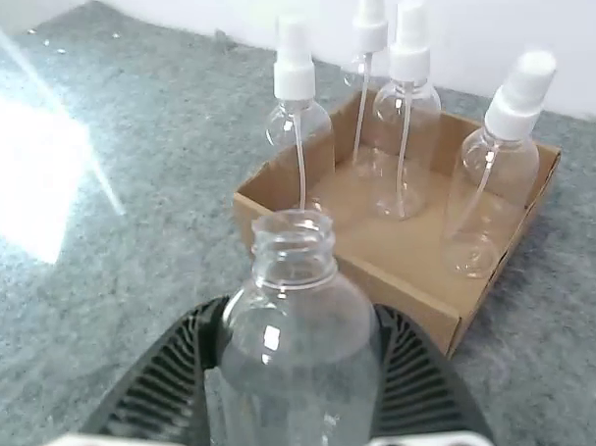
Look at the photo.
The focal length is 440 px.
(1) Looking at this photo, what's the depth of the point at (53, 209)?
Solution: From where the picture was taken, the point at (53, 209) is about 0.384 m away.
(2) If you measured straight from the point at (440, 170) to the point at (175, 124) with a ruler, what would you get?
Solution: The point at (440, 170) and the point at (175, 124) sit about 0.265 m from each other.
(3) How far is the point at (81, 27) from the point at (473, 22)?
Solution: Going straight from the point at (81, 27) to the point at (473, 22) covers 0.534 m.
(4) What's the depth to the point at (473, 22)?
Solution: The point at (473, 22) sits 0.412 m from the camera.
